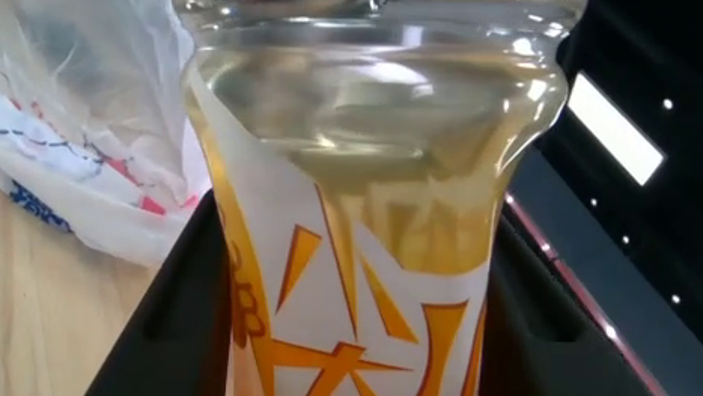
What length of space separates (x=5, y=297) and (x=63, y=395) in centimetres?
5.7

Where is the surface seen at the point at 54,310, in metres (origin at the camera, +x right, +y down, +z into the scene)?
(-0.164, 0.063, 0.256)

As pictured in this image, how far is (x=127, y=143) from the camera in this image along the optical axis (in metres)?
0.461

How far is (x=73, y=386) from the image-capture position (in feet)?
0.779

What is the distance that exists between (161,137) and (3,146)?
227mm

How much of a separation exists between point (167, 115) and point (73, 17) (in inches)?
4.58

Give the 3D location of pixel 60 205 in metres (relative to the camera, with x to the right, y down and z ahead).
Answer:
(-0.170, 0.004, 0.272)

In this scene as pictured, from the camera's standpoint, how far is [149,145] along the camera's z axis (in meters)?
0.473

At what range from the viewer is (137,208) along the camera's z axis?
29.4 centimetres

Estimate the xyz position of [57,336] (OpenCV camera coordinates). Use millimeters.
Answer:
(-158, 74, 247)

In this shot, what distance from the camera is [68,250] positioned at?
29.7 cm

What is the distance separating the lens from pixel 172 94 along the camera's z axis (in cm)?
45.8

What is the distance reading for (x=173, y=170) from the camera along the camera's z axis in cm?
45.5

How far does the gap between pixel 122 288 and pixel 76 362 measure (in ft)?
0.296

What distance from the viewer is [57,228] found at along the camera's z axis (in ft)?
0.978

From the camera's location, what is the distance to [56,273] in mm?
274
